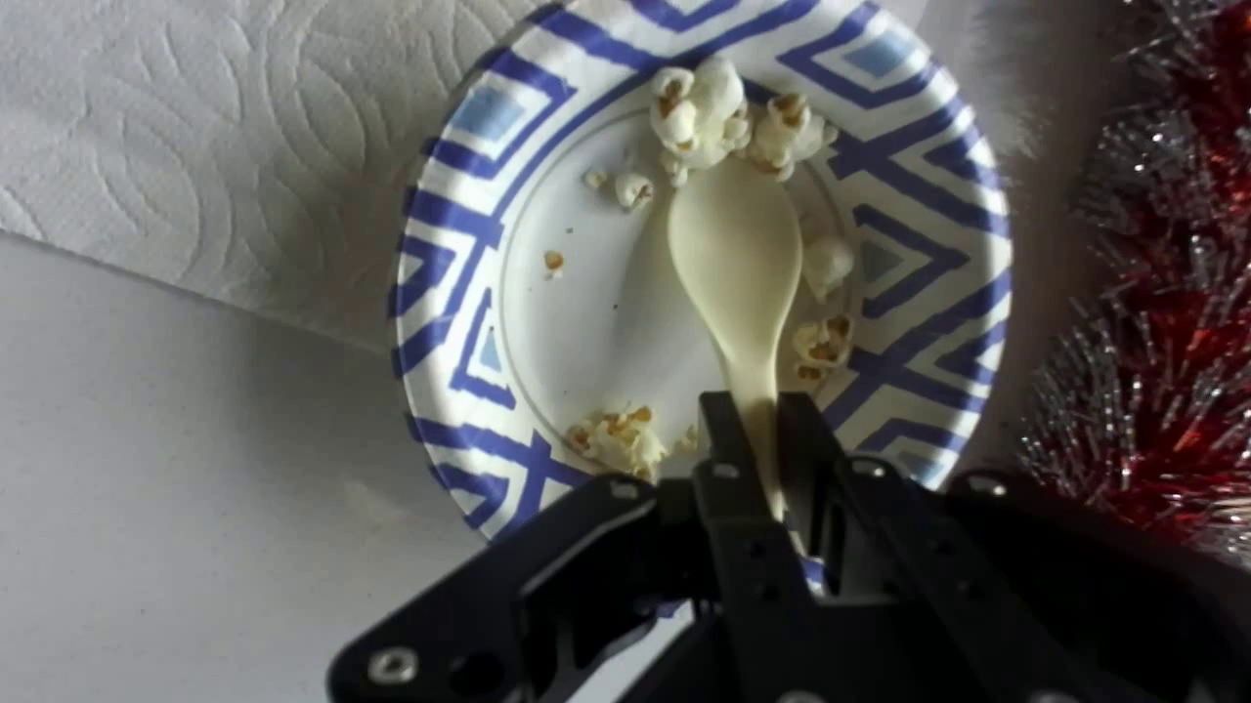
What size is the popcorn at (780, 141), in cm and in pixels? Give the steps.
Actual size ≈ 1.8 cm
Edges: (756, 165), (811, 111)
Apparent size = sqrt((811 - 756)^2 + (165 - 111)^2) = 77 px
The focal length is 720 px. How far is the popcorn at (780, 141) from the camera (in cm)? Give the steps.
Depth = focal length * actual size / apparent size = 720 * 1.8 / 77 = 16.8 cm
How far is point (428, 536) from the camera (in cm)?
19.3
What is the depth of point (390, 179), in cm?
17.1
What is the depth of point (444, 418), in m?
0.145
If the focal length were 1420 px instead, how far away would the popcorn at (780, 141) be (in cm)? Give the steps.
Depth = focal length * actual size / apparent size = 1420 * 1.8 / 77 = 33.2 cm
